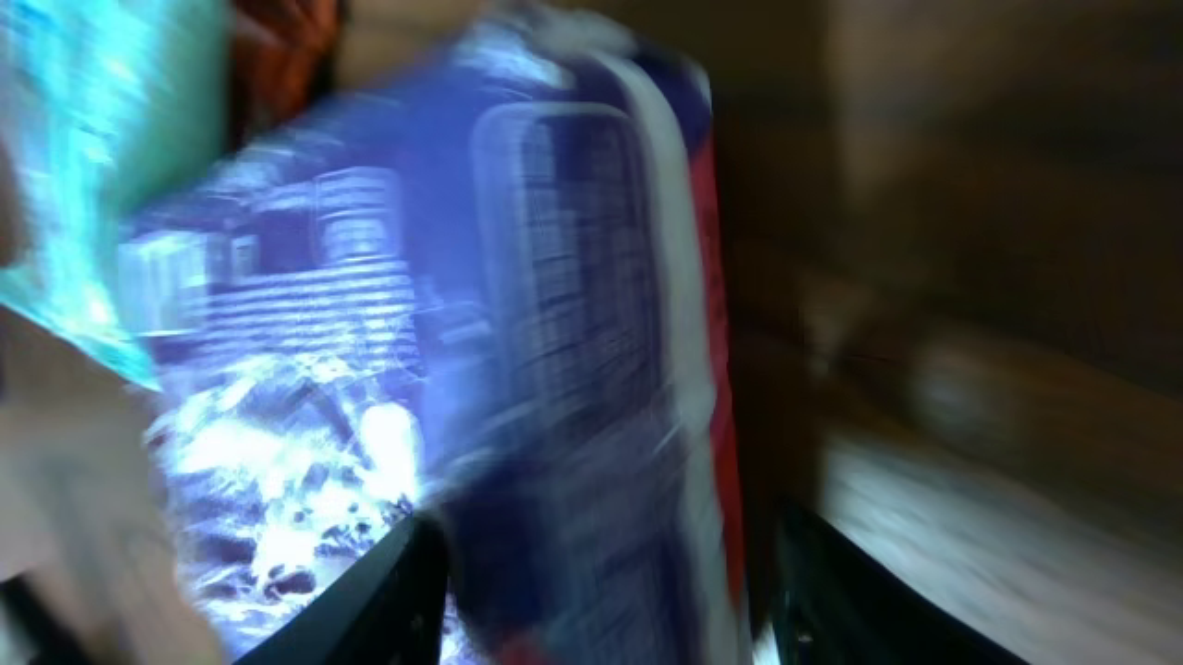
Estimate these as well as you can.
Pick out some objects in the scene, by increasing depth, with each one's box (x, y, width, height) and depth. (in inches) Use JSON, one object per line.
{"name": "teal plastic package", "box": [0, 0, 229, 386], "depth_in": 5.1}
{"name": "brown package", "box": [231, 0, 113, 146], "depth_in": 5.7}

